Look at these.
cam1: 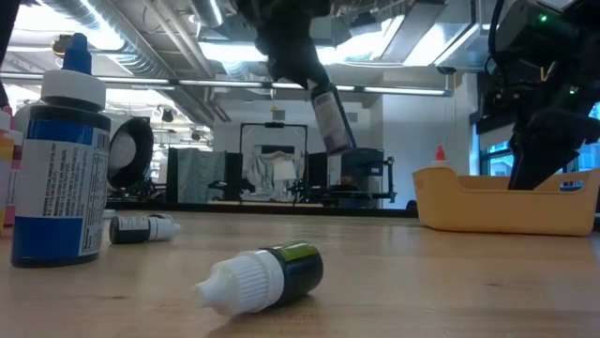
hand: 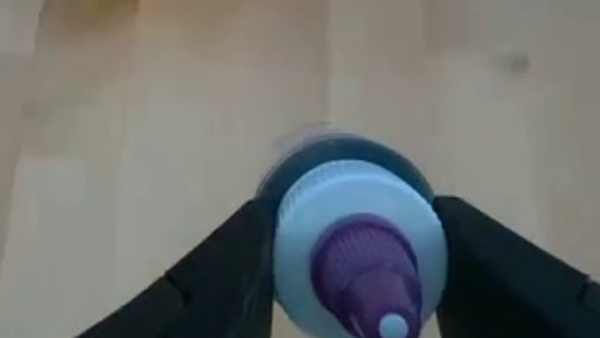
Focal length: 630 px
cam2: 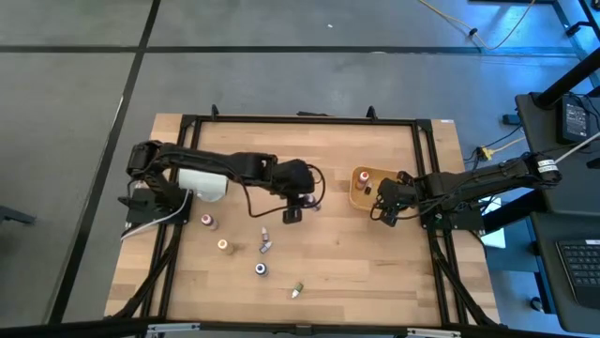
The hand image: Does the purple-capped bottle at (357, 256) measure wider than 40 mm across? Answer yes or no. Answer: no
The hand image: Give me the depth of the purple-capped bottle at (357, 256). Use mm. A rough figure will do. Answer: about 85 mm
